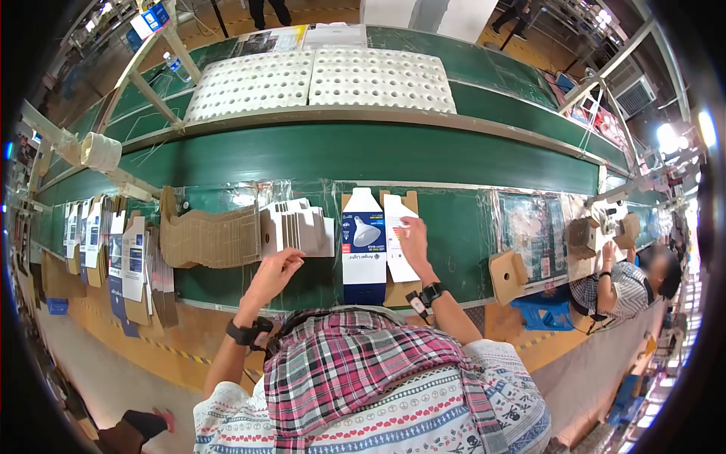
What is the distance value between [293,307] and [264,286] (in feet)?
1.00

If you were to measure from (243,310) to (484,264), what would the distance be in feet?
2.32

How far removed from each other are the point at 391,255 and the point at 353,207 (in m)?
0.17

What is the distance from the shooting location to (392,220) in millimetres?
663

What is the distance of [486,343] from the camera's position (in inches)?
12.53

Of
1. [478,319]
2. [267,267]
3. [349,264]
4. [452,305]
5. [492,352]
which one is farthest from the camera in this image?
[478,319]

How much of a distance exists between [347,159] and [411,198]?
0.23 metres

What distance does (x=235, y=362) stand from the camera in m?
0.30

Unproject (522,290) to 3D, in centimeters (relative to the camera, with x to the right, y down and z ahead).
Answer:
(57.2, 25.7, 64.2)

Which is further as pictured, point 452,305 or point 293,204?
point 293,204

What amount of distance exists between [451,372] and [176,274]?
2.723 feet

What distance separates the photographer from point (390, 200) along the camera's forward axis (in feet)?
2.23

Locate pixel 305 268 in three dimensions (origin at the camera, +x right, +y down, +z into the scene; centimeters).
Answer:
(-15.6, 14.9, 65.7)

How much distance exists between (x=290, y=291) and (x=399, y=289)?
12.61 inches

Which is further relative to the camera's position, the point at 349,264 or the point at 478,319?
the point at 478,319

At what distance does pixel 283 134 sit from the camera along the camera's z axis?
70.3 centimetres

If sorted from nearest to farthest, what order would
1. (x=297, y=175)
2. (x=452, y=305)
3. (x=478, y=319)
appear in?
1. (x=452, y=305)
2. (x=297, y=175)
3. (x=478, y=319)

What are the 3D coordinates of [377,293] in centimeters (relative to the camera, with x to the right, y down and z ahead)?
(5.1, 21.3, 63.3)

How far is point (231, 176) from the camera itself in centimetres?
68.6

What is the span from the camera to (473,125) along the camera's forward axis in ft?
2.35

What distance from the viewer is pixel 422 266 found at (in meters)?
0.51

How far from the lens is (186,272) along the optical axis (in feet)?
2.04
